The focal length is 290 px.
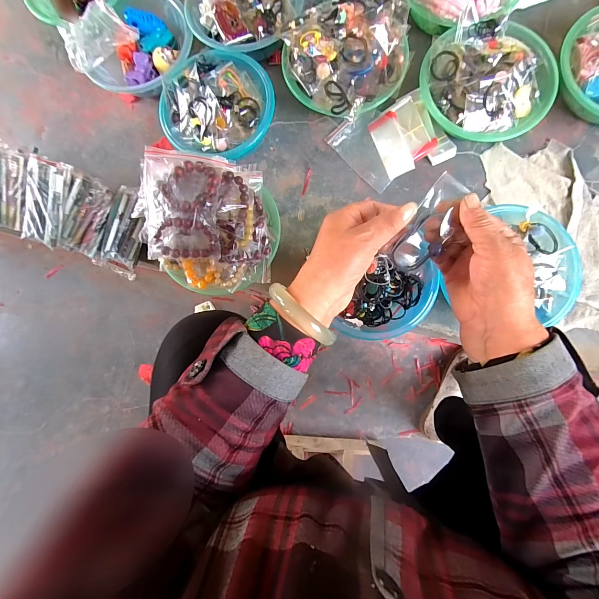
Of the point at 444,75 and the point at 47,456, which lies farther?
the point at 47,456

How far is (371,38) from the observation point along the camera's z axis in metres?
0.511

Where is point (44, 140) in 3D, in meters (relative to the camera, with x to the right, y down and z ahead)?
(-0.587, -0.371, 0.701)

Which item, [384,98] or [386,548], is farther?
[384,98]

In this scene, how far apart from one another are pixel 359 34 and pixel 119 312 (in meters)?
0.871

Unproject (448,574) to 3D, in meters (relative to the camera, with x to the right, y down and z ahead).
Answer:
(0.101, 0.186, 0.195)

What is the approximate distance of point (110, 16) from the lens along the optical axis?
603 mm

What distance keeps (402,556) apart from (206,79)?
0.754 m

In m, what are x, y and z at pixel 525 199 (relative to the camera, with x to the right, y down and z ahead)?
(0.452, -0.199, 0.548)

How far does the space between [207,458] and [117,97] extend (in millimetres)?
798

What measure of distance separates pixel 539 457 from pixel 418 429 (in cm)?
55.2

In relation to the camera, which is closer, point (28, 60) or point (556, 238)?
point (556, 238)

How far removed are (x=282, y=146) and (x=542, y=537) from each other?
27.18 inches

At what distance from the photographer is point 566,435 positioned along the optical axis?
20.3 centimetres

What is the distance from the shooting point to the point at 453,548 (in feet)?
0.702

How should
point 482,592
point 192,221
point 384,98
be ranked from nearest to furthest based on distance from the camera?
point 482,592
point 192,221
point 384,98

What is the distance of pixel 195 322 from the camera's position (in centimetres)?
33.7

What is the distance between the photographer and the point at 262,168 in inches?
24.33

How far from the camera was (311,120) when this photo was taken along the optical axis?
614 mm

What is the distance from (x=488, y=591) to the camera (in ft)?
0.606

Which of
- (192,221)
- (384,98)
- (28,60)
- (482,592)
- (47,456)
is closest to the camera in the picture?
(482,592)

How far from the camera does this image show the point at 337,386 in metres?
0.748

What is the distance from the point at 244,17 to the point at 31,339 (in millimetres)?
977
